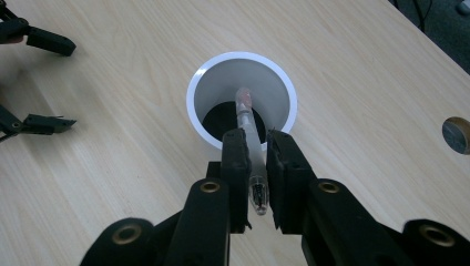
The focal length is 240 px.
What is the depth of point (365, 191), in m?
0.272
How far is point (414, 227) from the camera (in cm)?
5.8
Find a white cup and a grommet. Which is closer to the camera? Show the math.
White cup: pixel (273, 90), depth ≈ 21.9 cm
Grommet: pixel (457, 133), depth ≈ 31.5 cm
Depths: 21.9 < 31.5
Closer to the camera: white cup
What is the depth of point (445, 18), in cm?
122.1
